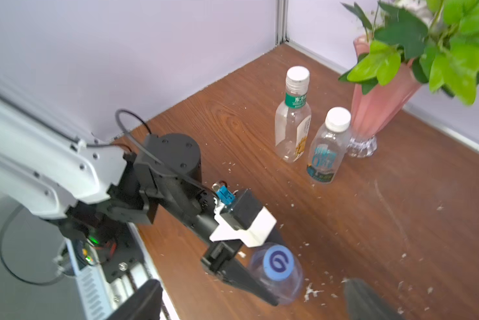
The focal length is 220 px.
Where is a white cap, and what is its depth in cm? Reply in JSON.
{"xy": [338, 115], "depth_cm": 38.5}
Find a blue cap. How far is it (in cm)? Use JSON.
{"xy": [278, 257], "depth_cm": 23.8}
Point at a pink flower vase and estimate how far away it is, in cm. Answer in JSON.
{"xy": [375, 107], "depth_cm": 40.1}
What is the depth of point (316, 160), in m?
0.437
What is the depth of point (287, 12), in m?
0.776
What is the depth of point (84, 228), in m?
0.362
